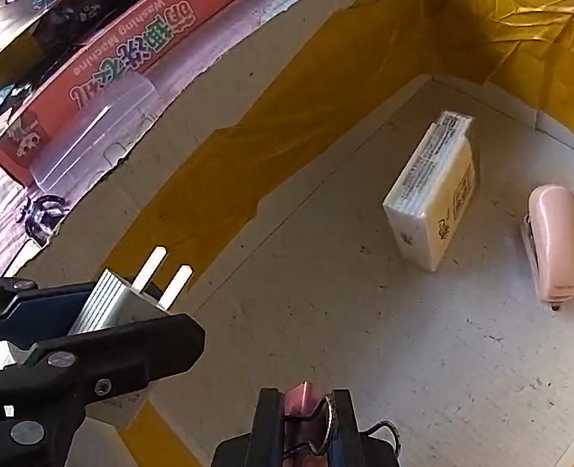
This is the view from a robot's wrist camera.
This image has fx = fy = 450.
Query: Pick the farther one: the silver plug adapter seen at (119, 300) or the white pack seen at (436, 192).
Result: the white pack
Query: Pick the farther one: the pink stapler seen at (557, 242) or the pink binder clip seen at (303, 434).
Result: the pink stapler
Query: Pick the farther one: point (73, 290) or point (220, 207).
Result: point (220, 207)
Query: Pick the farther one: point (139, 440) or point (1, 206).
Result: point (1, 206)
